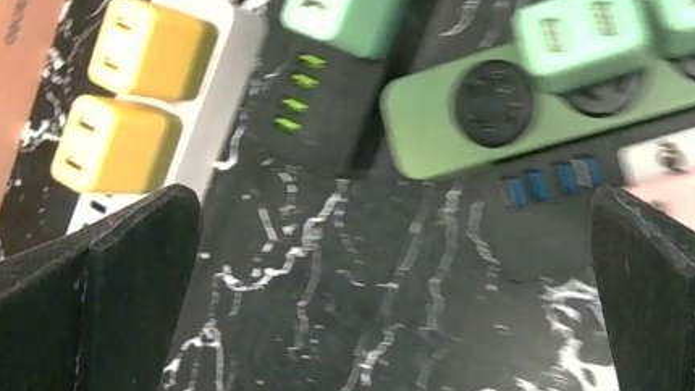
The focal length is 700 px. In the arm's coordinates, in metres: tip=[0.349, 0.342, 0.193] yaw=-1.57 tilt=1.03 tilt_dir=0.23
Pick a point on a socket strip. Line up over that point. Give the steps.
Socket strip: at (209, 112)
Spot straight below the gripper: (528, 200)
Offset right in the image ≈ -0.160 m
Offset up in the image ≈ 0.044 m
Image right, in the arm's axes = (cos(yaw), sin(yaw)) = (cos(-1.57), sin(-1.57)) = (0.001, -1.000)
Image up, in the arm's axes = (-sin(yaw), cos(yaw)) = (1.000, 0.001)
Move = offset right × image right + offset up × image up = -0.160 × (0.001, -1.000) + 0.044 × (1.000, 0.001) = (0.044, 0.160) m
Goal = tip + move = (0.349, 0.342) + (0.044, 0.160) = (0.393, 0.502) m
Distance to move = √(0.044² + 0.160²) = 0.166 m
Lined up to begin with (within 0.02 m)? 0.166 ≥ 0.02, so no
